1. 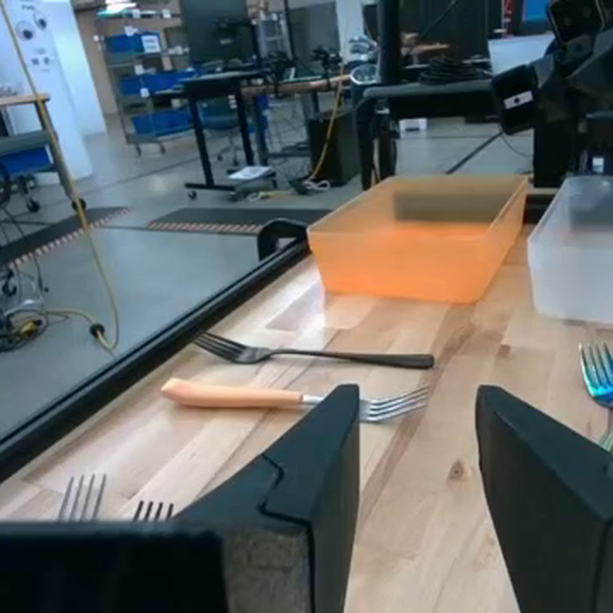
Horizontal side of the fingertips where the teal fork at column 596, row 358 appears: right
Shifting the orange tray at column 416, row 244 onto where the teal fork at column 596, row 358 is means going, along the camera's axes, 12.8cm right, 9.7cm down and 9.5cm back.
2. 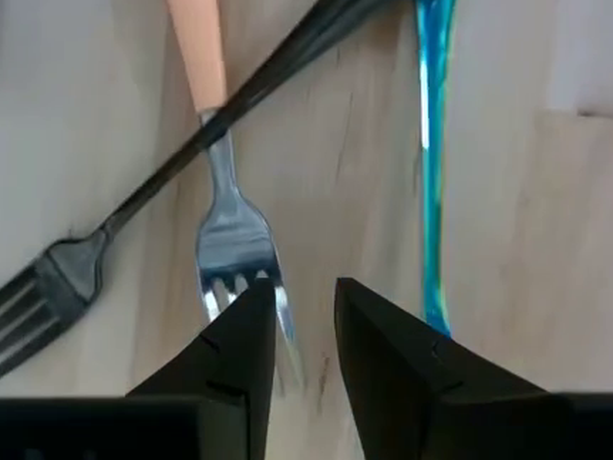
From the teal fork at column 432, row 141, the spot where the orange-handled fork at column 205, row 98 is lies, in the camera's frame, 7.0cm left, 1.4cm up and 0.4cm forward.
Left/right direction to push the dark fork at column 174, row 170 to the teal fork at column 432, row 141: right.
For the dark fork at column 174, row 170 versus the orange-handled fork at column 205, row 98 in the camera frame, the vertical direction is down.
